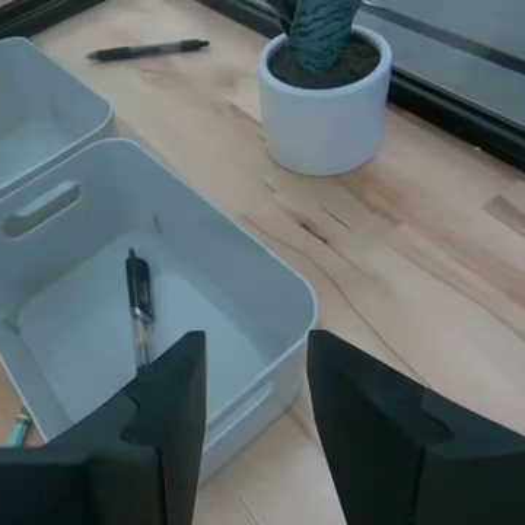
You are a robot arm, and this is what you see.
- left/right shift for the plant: right by 6 cm
